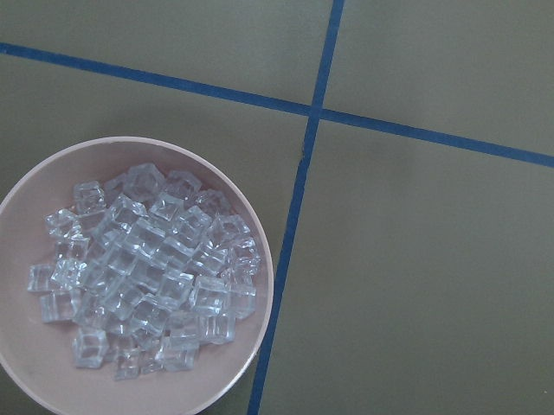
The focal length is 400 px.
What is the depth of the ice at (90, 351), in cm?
31.8
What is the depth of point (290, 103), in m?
0.370
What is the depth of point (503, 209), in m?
0.372
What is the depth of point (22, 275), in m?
0.307
